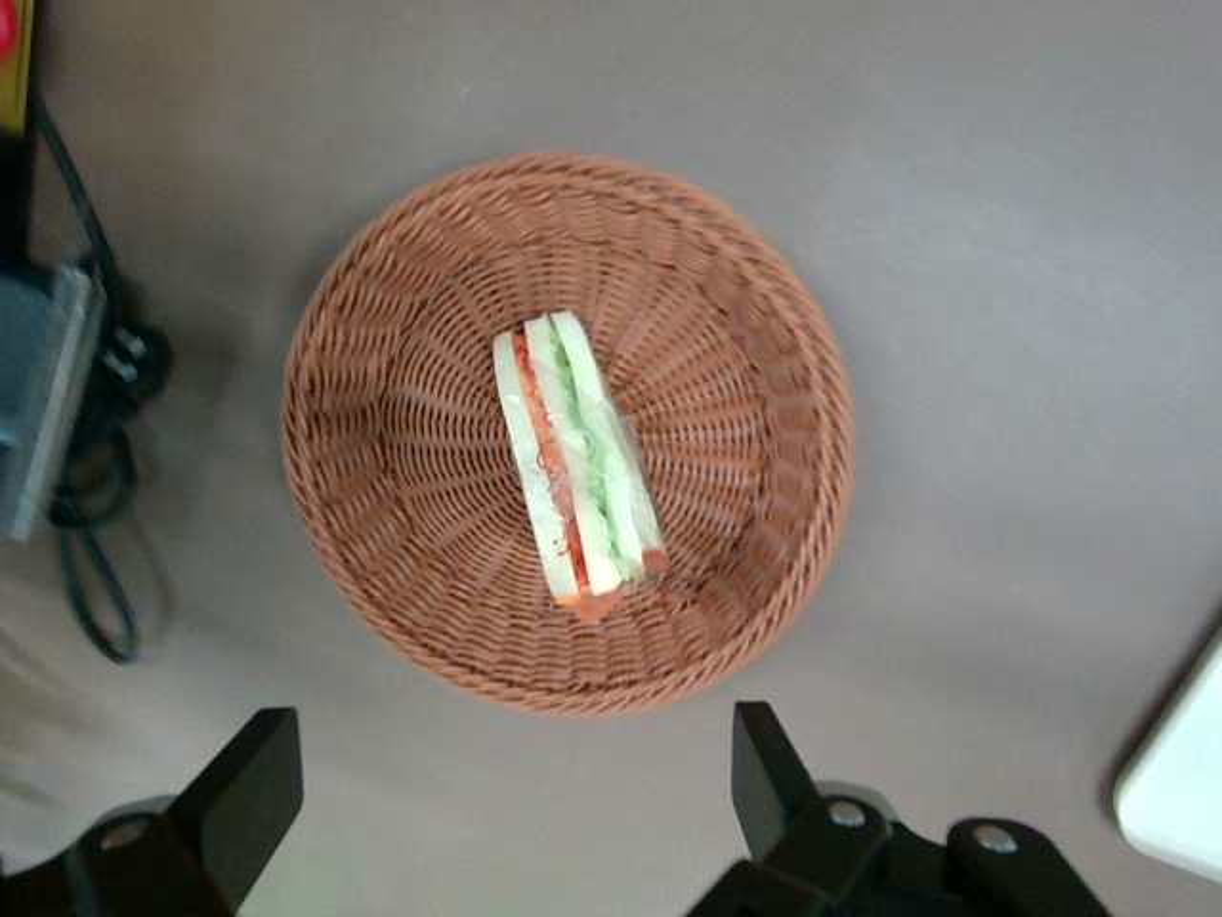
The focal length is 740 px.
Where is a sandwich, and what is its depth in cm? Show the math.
Pixel: (592, 514)
Endpoints: (521, 480), (634, 452)
Size in pixels = √((634 − 521)² + (480 − 452)²) = 116 px
Actual size ≈ 5.4 cm
Depth = focal length × actual size ÷ size in pixels = 740 × 5.4 ÷ 116 = 34.4 cm
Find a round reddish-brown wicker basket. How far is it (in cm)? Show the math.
Pixel: (715, 344)
Endpoints: (365, 230), (772, 638)
Size in pixels = √((772 − 365)² + (638 − 230)²) = 576 px
Actual size ≈ 29.1 cm
Depth = focal length × actual size ÷ size in pixels = 740 × 29.1 ÷ 576 = 37.4 cm
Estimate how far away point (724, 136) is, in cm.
37.9
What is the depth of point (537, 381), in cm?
36.0
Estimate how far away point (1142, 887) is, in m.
0.470
